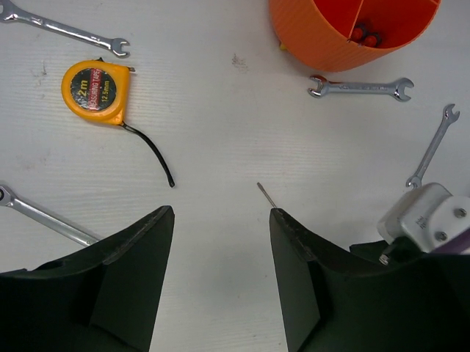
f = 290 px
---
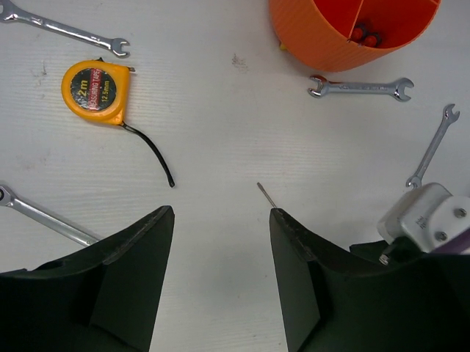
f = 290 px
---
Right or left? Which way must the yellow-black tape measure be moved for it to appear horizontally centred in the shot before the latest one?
Right.
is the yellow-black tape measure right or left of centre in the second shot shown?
Left.
